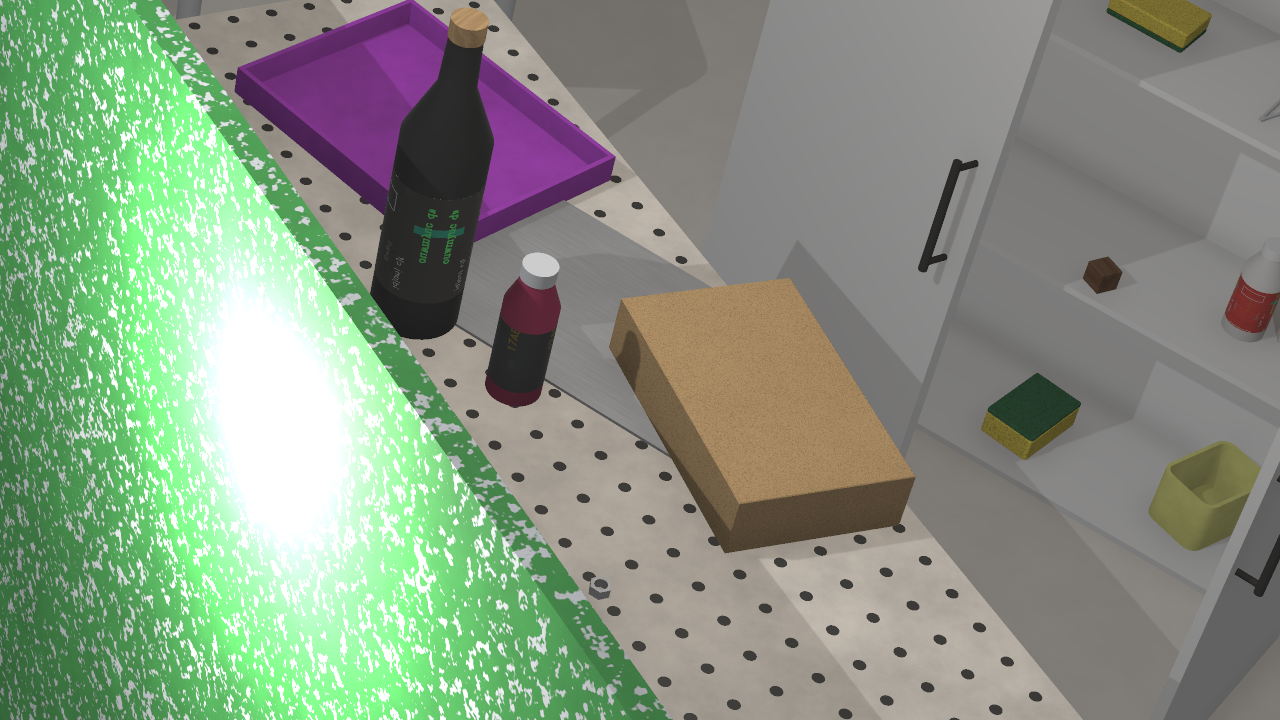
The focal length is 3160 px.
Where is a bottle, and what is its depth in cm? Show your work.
Location: (525, 333)
Opposite edges: (498, 323), (554, 335)
Span in pixels = sqrt((554 - 498)^2 + (335 - 323)^2) = 57 px
True span ≈ 4.6 cm
Distance from the camera = focal length * true span / span in pixels = 3160 * 4.6 / 57 = 255.0 cm
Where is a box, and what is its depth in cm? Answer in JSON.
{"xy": [760, 414], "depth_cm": 255.0}
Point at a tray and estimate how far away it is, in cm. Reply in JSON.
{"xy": [377, 85], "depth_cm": 287.2}
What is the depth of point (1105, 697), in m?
3.670
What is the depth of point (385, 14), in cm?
291.9
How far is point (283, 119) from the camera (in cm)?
279.2
